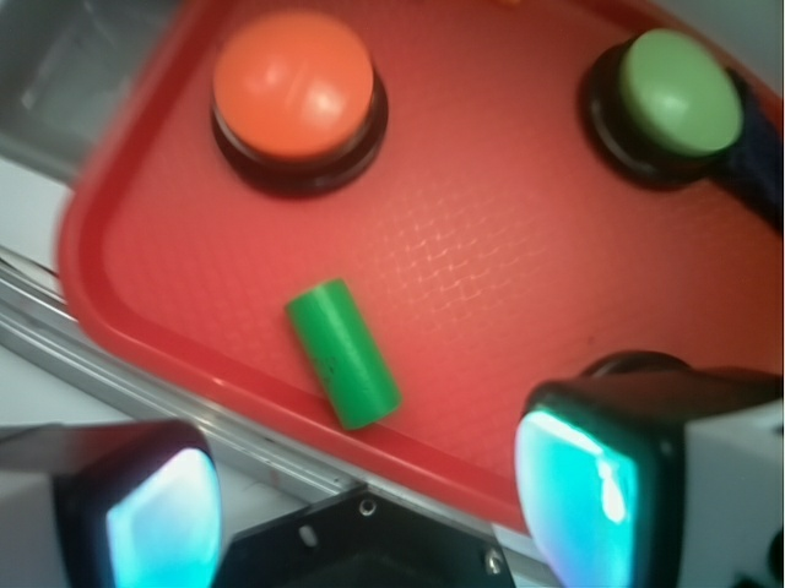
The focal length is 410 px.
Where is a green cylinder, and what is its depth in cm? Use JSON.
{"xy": [342, 354], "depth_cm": 17.5}
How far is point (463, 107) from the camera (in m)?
0.216
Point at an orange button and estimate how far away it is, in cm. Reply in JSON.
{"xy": [293, 82], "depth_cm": 17.5}
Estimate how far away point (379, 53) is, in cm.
21.7
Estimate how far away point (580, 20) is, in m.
0.225
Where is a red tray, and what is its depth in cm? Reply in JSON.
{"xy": [160, 257], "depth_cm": 19.8}
